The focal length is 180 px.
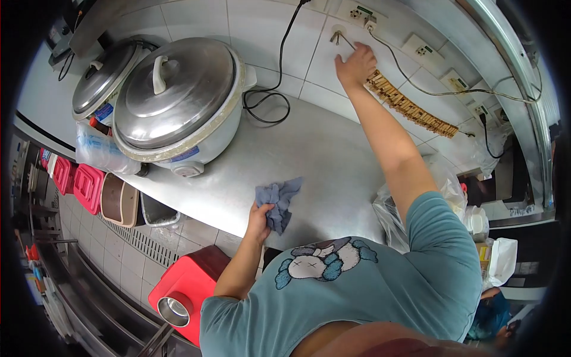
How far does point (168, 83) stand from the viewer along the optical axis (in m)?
0.33

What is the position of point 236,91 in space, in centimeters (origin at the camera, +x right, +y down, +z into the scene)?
(-13.1, -21.7, 40.8)

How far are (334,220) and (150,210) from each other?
99.9 centimetres

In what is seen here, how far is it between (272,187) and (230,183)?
0.17 m

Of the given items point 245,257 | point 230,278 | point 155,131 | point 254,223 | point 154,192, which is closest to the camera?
point 155,131

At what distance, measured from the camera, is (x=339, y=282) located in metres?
0.22

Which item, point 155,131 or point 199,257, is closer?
point 155,131

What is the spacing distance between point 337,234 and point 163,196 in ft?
2.17

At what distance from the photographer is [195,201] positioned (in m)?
0.59

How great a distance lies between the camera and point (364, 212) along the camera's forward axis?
67.9cm

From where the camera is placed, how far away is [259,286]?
10.54 inches

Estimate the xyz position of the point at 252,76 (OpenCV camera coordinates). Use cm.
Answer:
(-11.0, -30.4, 47.5)

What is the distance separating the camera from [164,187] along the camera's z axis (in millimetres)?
571

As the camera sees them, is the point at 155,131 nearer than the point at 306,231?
Yes

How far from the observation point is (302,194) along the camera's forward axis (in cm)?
65.9

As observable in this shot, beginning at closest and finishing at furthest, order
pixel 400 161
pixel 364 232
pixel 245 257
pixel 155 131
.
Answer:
pixel 400 161 → pixel 155 131 → pixel 245 257 → pixel 364 232

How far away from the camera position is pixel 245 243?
0.47m

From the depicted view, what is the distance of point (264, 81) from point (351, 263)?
697 millimetres

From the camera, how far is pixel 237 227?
0.60m

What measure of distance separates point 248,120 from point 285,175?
268 millimetres

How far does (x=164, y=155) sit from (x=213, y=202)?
28.4 centimetres

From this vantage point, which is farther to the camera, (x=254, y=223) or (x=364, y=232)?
(x=364, y=232)

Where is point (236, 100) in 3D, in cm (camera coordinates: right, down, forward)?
(-13.0, -19.4, 41.0)
